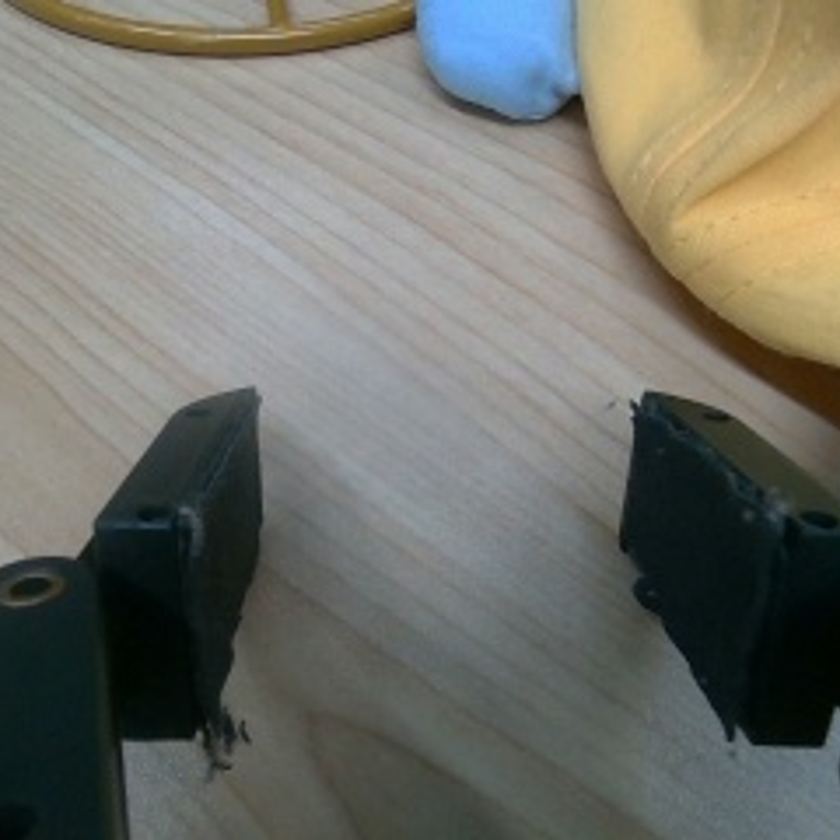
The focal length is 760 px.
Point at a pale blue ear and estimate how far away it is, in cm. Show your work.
Pixel: (498, 43)
Opposite edges: (425, 59), (575, 59)
Apparent span = 575 − 425 = 150 px
True span ≈ 3.0 cm
Distance from the camera = focal length × true span / apparent span = 760 × 3.0 / 150 = 15.2 cm
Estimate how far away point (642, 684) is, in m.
0.100
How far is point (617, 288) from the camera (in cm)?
13.4
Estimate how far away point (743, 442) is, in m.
0.080
